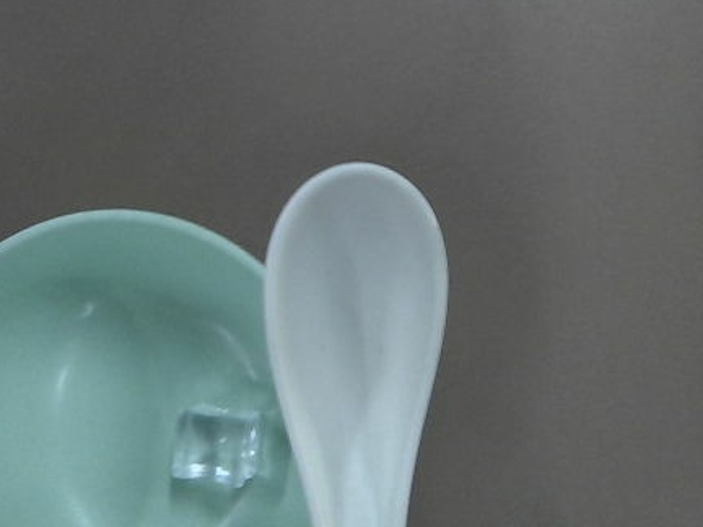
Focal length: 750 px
depth at the surface at (672, 225) (centimeters) = 26.0
farther from lens, the surface at (135, 235) or the surface at (672, 41) = surface at (672, 41)
the surface at (18, 457) distance from viewpoint (centimeters) = 24.7
